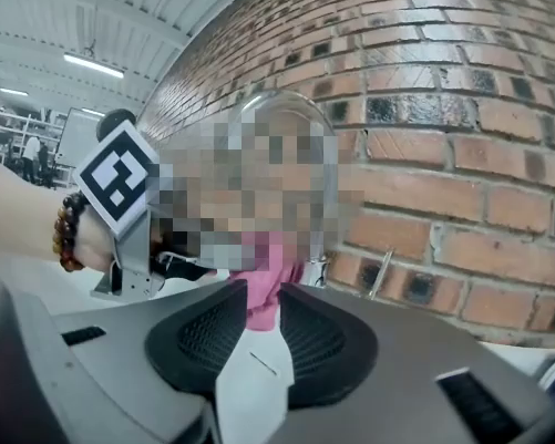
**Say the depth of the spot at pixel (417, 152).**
Depth: 0.182 metres.

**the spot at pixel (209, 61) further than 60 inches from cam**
No.

